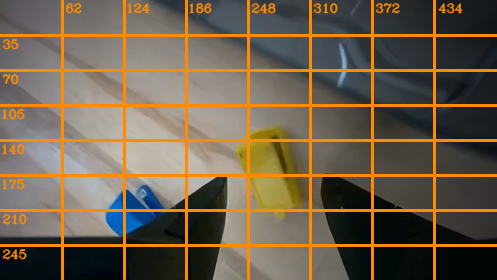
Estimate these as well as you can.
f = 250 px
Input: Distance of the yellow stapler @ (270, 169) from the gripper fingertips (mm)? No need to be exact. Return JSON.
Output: {"answer_mm": 9}
